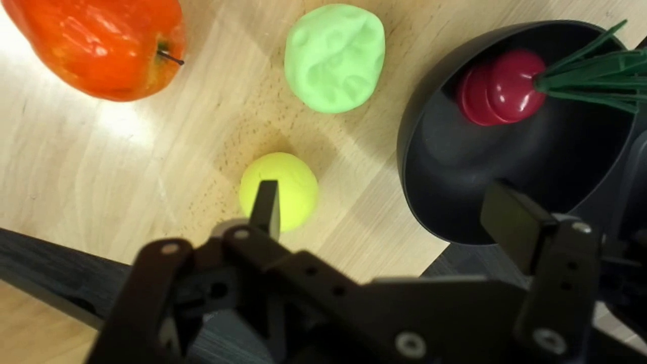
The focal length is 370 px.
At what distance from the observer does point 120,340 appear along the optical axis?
7.5 cm

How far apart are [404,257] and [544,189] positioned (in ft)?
0.478

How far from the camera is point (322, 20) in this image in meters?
0.209

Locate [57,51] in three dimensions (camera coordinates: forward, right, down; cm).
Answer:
(17.5, -12.6, -6.3)

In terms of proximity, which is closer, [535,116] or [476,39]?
[476,39]

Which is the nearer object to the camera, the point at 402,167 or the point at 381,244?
the point at 402,167

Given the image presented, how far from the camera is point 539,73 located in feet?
0.780

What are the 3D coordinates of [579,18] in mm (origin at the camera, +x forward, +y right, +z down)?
(282, 193, -126)

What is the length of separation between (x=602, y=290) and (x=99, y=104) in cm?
29.7

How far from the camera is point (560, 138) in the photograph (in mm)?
311

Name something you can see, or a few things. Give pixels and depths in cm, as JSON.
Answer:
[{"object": "black bowl", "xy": [455, 177], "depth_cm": 33.3}, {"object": "yellow ball", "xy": [298, 192], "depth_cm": 26.1}, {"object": "large orange-red fruit", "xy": [111, 45], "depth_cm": 17.6}]

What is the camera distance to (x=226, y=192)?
0.311 meters

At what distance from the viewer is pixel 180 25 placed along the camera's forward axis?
21.0cm

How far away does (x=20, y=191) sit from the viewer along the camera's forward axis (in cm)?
28.3

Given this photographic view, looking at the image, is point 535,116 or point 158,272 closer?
point 158,272

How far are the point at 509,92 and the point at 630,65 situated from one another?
69 mm

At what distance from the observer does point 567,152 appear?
0.307m

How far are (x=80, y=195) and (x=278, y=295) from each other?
0.271m
